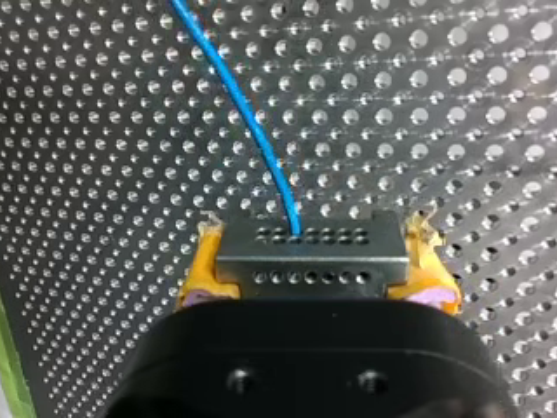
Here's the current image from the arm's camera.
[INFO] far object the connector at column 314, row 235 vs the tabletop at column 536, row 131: The tabletop.
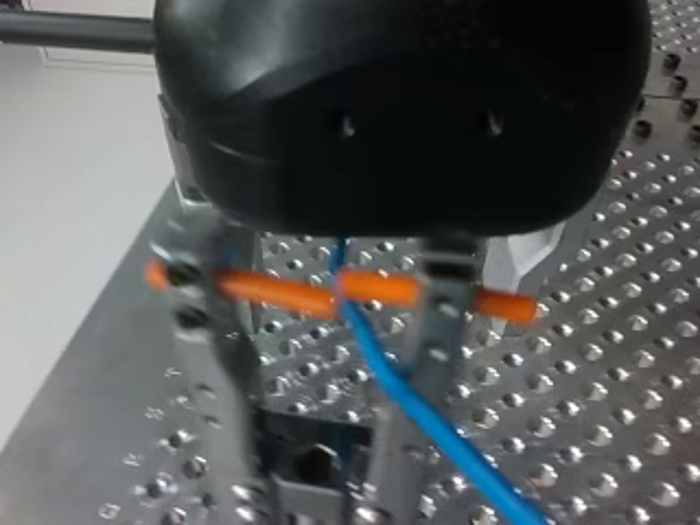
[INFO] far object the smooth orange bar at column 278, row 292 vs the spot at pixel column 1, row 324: The spot at pixel column 1, row 324.
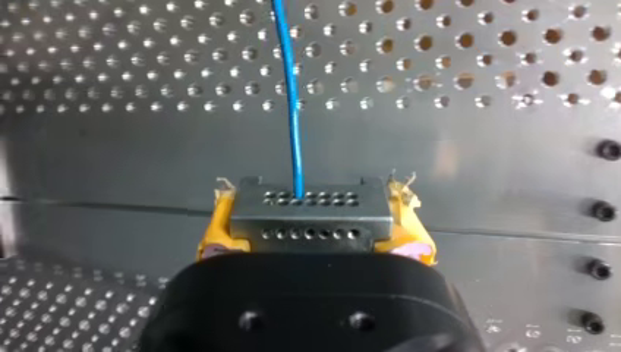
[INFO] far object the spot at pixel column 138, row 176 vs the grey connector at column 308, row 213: The spot at pixel column 138, row 176.
